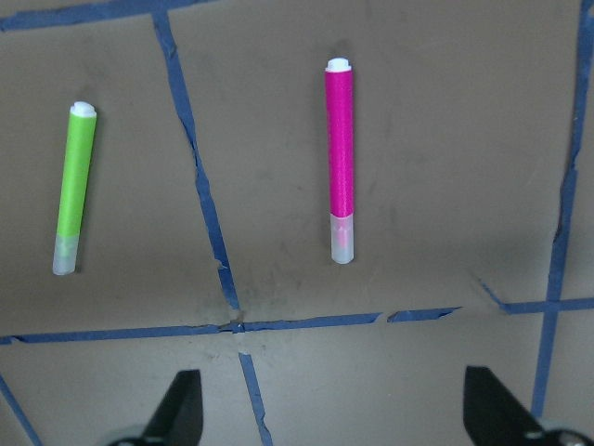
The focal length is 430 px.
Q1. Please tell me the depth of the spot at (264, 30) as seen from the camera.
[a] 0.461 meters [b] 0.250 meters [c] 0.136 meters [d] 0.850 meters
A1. b

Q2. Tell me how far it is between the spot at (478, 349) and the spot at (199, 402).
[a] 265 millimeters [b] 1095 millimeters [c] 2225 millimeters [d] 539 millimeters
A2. a

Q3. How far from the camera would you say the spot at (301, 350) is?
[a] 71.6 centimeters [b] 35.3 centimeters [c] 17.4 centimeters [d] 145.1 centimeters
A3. b

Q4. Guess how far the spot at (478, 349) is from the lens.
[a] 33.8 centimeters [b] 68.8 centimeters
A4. a

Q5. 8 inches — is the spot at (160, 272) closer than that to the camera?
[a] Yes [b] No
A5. b

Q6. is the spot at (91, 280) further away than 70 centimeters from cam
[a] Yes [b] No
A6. b

